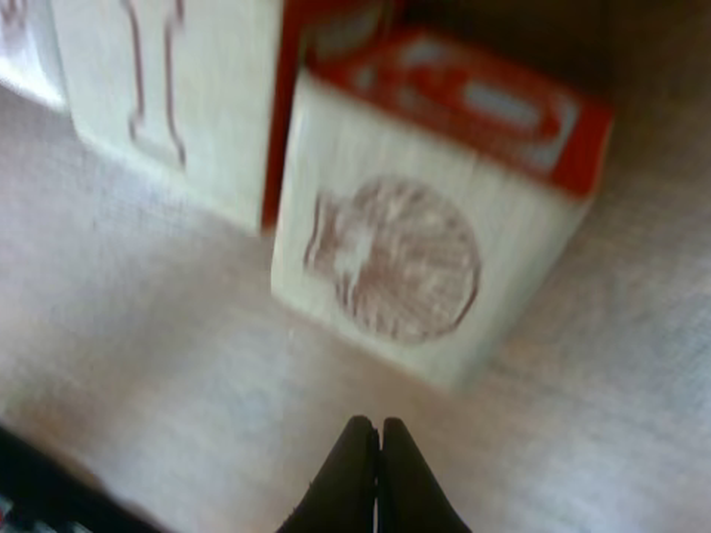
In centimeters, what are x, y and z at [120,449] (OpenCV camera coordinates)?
(-11.5, 9.0, 23.8)

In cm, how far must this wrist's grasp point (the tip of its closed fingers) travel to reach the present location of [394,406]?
2.2

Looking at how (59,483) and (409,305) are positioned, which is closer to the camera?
(409,305)

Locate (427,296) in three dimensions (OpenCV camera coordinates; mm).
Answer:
(8, 3, 53)

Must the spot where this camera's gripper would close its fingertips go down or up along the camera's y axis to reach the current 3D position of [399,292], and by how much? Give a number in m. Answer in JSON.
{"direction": "up", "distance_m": 0.032}

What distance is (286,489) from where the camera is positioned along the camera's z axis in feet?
0.566

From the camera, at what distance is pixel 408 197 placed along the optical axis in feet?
0.156

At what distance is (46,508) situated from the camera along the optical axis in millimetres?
315

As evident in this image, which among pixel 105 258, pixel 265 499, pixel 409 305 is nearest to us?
pixel 409 305

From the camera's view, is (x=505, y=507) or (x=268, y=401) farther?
(x=268, y=401)

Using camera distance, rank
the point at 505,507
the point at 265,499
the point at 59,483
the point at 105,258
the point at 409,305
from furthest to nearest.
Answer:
the point at 59,483 → the point at 265,499 → the point at 105,258 → the point at 505,507 → the point at 409,305

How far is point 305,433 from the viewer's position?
0.144 metres

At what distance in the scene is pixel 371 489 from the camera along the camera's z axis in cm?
7.1

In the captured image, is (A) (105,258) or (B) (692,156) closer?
(B) (692,156)

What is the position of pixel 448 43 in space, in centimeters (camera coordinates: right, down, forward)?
(1.2, -2.9, 6.1)

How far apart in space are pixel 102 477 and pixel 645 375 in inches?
11.80

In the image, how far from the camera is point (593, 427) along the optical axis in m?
0.091

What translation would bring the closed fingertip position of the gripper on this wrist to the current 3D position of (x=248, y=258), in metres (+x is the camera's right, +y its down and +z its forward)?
(-0.028, -0.036, 0.017)

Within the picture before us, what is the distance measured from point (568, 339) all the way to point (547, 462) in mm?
35

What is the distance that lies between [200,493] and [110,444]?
5.8 centimetres

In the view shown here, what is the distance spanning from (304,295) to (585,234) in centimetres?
4.3

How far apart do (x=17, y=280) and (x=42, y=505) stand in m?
0.213

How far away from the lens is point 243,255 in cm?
11.2

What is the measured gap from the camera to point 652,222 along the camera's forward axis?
66 millimetres

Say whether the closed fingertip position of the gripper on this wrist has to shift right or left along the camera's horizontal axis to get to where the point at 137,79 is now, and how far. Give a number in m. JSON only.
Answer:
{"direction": "left", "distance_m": 0.028}

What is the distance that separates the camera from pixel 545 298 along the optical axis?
0.080 metres

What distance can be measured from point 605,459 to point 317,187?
0.272 ft
